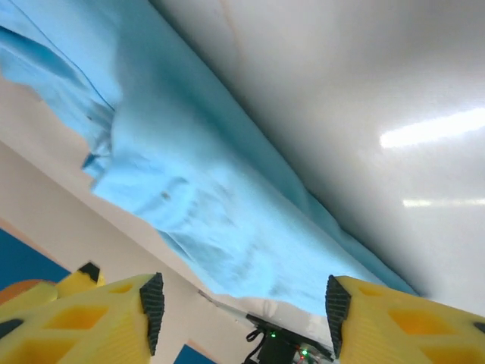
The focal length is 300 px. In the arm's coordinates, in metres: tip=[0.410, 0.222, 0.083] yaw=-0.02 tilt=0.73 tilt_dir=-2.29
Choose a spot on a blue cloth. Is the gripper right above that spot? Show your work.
Blue cloth: at (179, 157)
Spot straight below the gripper: (324, 148)
Error right in the picture ≈ -0.057 m
Error up in the picture ≈ -0.011 m
Picture right, in the arm's axes = (cos(yaw), sin(yaw)) = (cos(-0.02), sin(-0.02)) = (1.000, -0.020)
Picture up, in the arm's axes = (-sin(yaw), cos(yaw)) = (0.020, 1.000)
Move = error right * picture right + error up * picture up = -0.057 * (1.000, -0.020) + (-0.011) * (0.020, 1.000) = (-0.057, -0.010) m
New position = tip + move = (0.410, 0.222) + (-0.057, -0.010) = (0.353, 0.212) m
Distance to move = sqrt((-0.057)^2 + (-0.010)^2) = 0.058 m
Lined up (within 0.02 m)? 0.058 >= 0.02, so no
